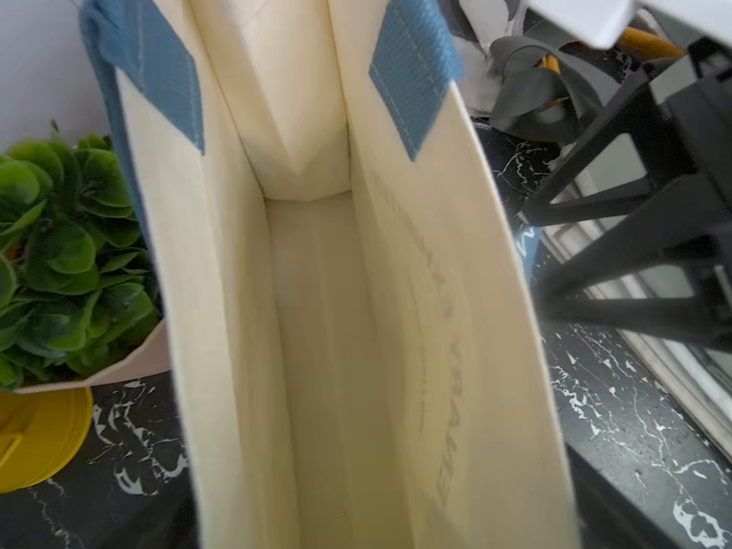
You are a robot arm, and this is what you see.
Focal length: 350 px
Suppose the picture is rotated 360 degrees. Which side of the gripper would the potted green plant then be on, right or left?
left
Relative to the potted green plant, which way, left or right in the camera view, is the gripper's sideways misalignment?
right
